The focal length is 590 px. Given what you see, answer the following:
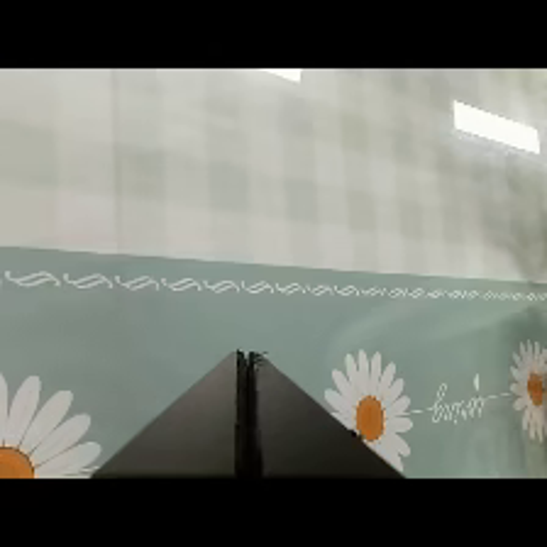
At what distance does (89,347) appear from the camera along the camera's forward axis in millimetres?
361

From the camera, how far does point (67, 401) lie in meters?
0.347

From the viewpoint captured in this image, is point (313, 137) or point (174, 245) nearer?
point (174, 245)

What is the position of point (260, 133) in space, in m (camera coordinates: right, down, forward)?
(0.004, -0.123, 0.482)

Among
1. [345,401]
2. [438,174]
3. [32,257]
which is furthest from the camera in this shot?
[438,174]

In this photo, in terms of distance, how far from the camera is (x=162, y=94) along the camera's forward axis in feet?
1.396

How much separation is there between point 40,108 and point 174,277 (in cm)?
13.7

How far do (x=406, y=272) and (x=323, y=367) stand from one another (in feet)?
0.506

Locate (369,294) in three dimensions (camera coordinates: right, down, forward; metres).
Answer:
(0.105, 0.010, 0.537)

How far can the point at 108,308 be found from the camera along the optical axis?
14.70 inches

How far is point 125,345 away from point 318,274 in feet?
0.622

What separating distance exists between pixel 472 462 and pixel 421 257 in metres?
0.215

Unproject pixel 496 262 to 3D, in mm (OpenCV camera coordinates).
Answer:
(285, -24, 692)

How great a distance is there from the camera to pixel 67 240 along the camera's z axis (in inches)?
14.28

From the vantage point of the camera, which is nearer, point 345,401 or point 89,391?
point 89,391

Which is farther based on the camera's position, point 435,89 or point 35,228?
point 435,89

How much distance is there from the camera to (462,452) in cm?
58.7

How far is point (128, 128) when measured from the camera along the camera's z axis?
1.321 feet

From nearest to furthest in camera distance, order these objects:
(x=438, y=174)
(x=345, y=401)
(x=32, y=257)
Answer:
1. (x=32, y=257)
2. (x=345, y=401)
3. (x=438, y=174)

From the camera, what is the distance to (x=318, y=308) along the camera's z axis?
493 mm

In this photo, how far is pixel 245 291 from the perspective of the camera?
446mm

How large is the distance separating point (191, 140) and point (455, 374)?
362 millimetres

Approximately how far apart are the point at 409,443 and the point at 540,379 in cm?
27.0
